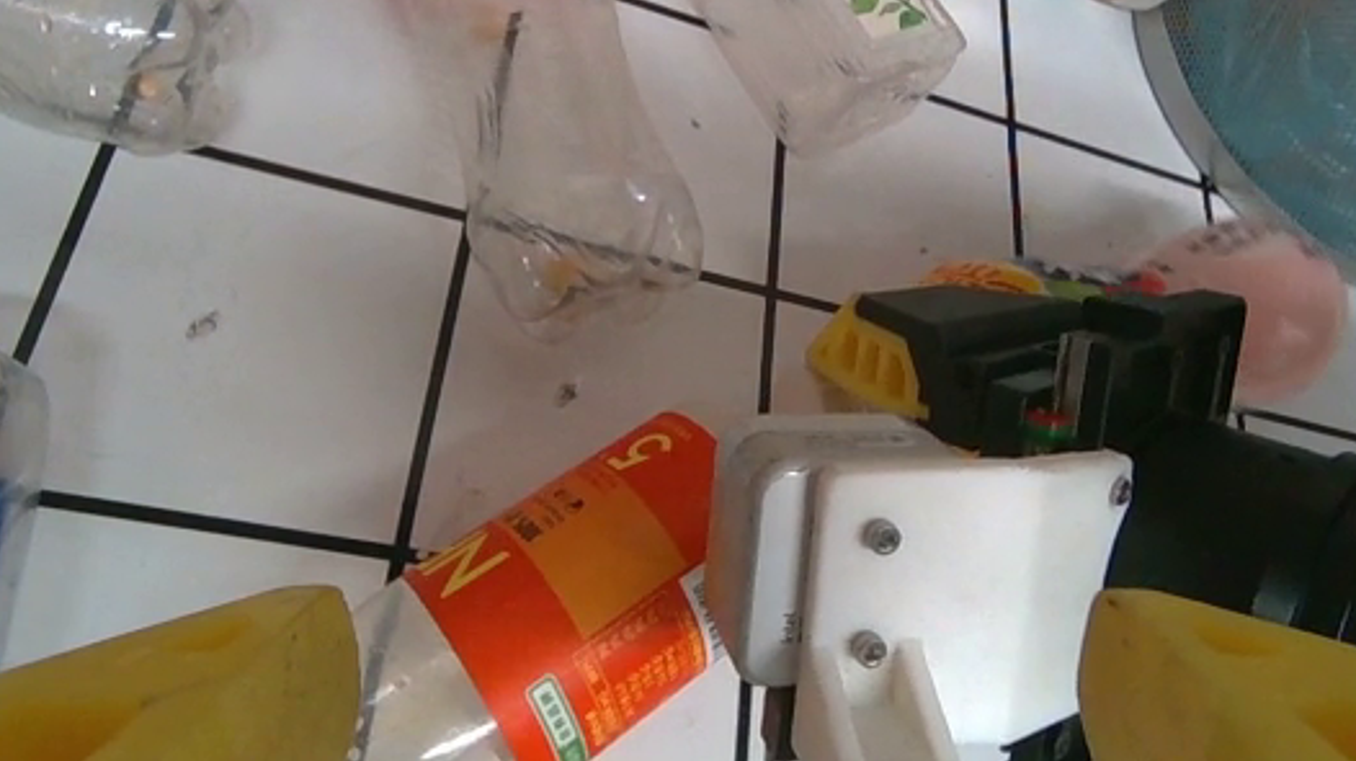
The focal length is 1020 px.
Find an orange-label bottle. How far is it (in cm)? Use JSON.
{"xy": [568, 610], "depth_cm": 21.6}
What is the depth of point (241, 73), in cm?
30.0
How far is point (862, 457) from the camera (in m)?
0.17
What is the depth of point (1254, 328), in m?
0.33
